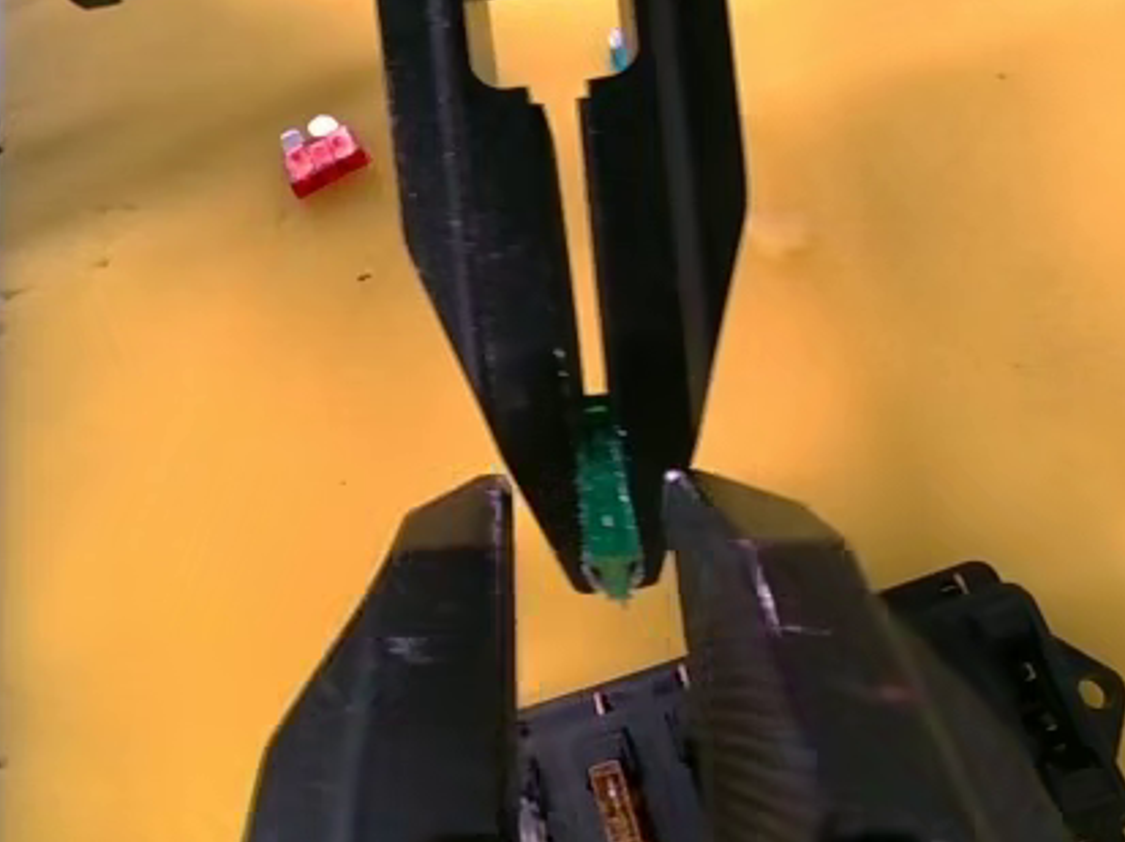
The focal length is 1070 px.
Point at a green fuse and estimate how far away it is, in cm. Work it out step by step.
Location: (600, 472)
Edges: (603, 396), (613, 597)
Span in pixels = √((613 - 603)² + (597 - 396)²) = 201 px
Actual span ≈ 2.1 cm
Distance from the camera = focal length · actual span / span in pixels = 1070 · 2.1 / 201 = 11.2 cm
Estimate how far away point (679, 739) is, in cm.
15.7
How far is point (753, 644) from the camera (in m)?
0.073
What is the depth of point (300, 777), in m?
0.062
